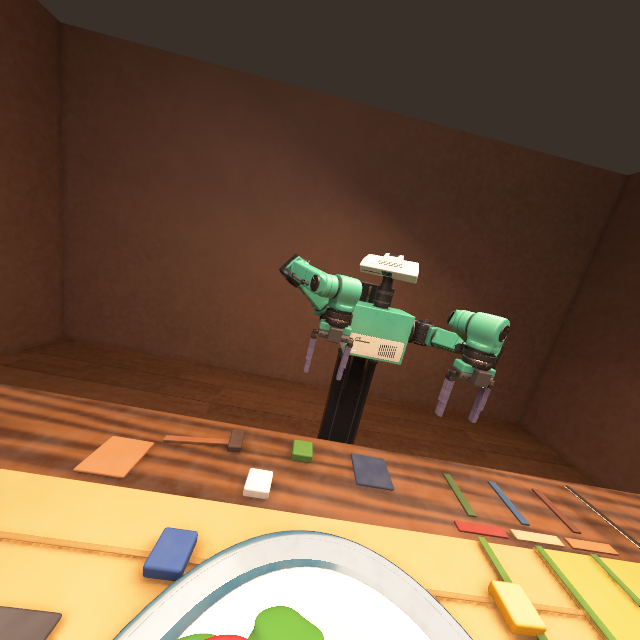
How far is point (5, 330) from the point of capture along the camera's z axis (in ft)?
6.513

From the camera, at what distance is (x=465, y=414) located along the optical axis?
2755 millimetres

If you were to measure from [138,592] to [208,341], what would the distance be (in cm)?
239.5

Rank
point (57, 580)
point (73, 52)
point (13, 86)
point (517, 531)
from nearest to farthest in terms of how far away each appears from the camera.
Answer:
point (57, 580), point (517, 531), point (13, 86), point (73, 52)

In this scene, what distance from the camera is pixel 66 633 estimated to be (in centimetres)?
28.5

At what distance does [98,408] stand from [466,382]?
307.4cm

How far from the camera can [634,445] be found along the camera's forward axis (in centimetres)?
186.3

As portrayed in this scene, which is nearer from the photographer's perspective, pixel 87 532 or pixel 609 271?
pixel 87 532

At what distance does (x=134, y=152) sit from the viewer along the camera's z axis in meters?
2.138

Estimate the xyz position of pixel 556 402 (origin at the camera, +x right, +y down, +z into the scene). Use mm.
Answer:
(2428, 847, 2464)

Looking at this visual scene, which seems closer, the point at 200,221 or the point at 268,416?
the point at 268,416

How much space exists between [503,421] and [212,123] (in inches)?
168.58

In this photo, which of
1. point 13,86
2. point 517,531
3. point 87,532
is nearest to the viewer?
point 87,532

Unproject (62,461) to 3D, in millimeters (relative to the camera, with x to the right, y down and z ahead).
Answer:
(-537, 295, 501)

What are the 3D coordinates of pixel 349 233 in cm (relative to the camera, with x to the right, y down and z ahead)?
(28.6, -83.8, 232.5)

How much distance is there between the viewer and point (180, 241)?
231.0 centimetres

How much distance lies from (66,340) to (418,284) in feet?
11.938

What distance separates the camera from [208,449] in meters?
0.608

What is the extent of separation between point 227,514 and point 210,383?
2013mm

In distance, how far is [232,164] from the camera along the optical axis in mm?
2174

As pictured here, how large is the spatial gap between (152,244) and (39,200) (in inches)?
33.95

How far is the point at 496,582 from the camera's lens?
41.3 cm

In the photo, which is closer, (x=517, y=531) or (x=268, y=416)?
(x=517, y=531)
